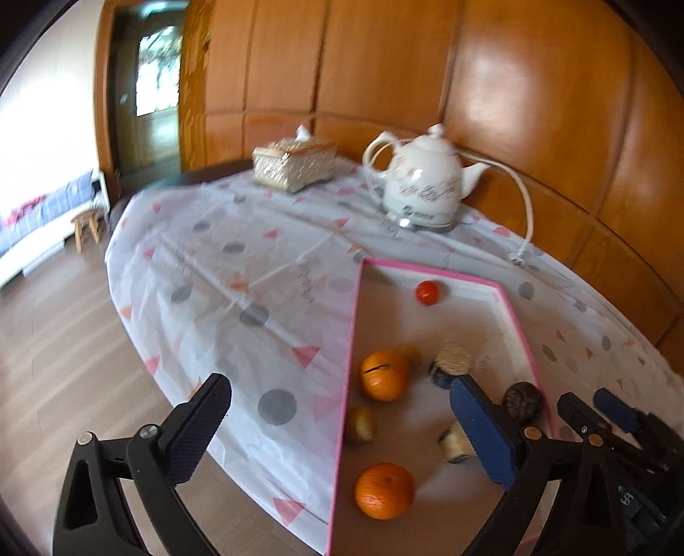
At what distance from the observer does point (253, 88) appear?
69.7 cm

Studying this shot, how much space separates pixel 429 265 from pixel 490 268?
10.0 cm

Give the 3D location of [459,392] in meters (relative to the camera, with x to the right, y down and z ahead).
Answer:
(0.050, 0.040, 0.097)

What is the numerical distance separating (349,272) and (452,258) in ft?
0.524

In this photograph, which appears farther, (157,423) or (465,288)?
(465,288)

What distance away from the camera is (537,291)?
33.3 cm

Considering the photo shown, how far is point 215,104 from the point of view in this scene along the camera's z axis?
0.857m

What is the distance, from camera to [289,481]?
0.155m

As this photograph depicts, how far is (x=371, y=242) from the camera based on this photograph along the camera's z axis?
0.385 meters

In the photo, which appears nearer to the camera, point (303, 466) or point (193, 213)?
point (303, 466)

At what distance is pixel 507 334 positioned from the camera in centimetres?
26.1

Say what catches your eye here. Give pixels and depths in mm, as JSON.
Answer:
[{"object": "pink-rimmed tray", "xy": [390, 318], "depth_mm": 272}, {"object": "white floral kettle", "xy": [423, 188], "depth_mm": 403}, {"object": "gold tissue box", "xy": [293, 163], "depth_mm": 480}, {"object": "red tomato", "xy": [428, 293], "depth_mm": 283}]

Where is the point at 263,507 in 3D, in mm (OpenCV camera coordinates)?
(-57, 157, 144)

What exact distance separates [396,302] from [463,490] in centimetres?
20.6

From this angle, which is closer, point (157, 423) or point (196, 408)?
point (196, 408)

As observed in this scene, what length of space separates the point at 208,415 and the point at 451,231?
50.5cm

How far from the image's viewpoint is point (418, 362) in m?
0.216

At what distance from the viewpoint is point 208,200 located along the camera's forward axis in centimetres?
47.0
